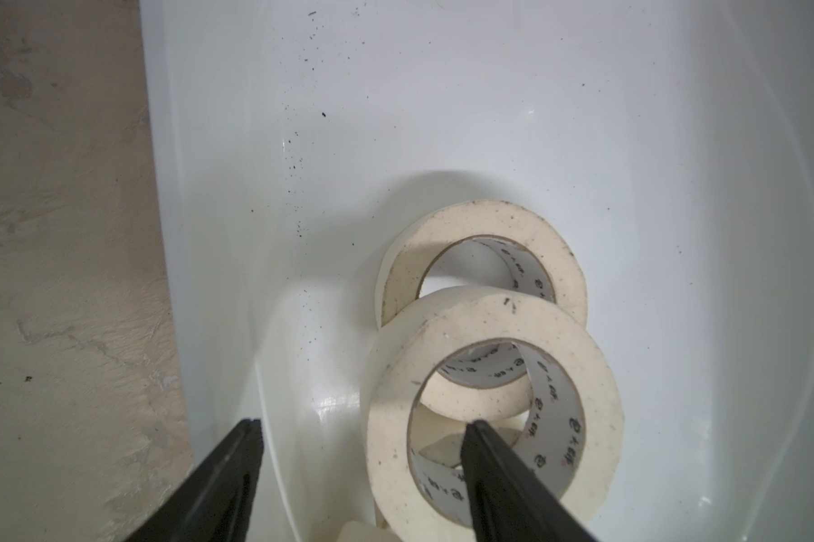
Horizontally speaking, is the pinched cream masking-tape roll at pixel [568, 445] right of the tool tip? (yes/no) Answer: yes
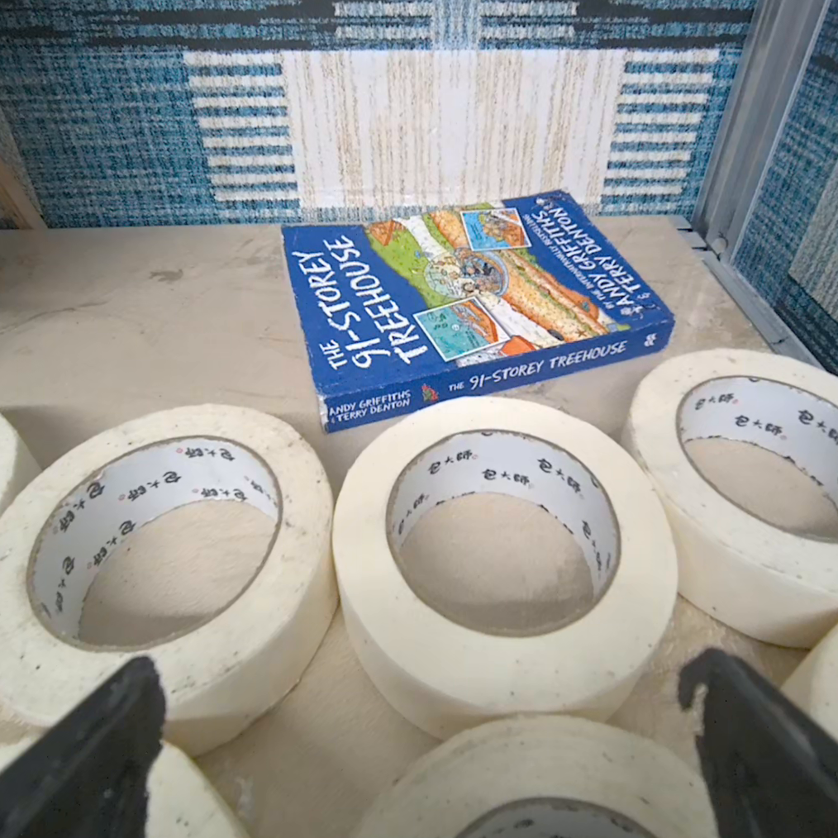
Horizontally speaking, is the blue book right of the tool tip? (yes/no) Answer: yes
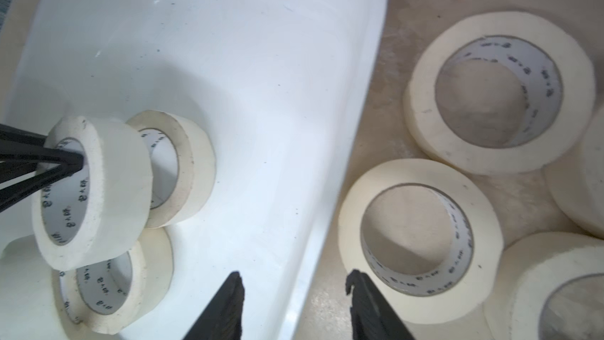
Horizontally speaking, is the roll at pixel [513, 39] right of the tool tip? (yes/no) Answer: yes
